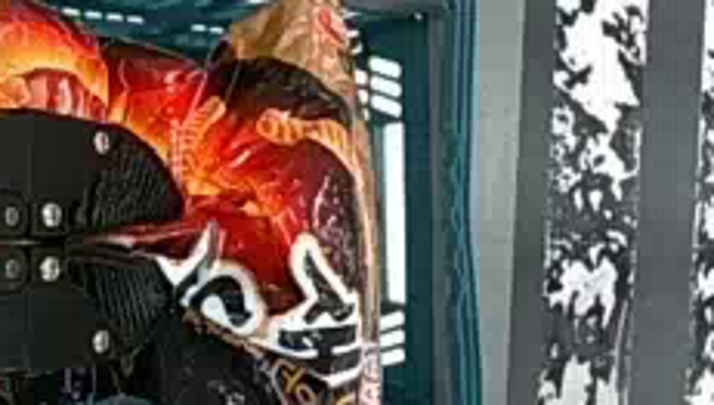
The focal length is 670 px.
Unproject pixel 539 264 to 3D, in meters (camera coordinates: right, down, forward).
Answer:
(0.462, 0.157, 1.667)

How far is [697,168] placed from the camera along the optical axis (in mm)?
2097

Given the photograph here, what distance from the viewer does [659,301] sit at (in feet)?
6.500

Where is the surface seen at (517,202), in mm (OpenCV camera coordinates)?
(393, 1, 1620)

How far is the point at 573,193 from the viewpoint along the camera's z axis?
5.711ft

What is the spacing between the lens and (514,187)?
1611 mm

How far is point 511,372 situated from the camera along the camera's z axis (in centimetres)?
160.9

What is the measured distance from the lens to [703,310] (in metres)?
2.133

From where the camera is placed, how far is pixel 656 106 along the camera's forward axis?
196.4cm

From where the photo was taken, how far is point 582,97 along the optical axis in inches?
69.33

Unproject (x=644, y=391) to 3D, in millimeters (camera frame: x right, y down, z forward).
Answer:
(867, 569, 1943)

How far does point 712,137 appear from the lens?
2.153 metres
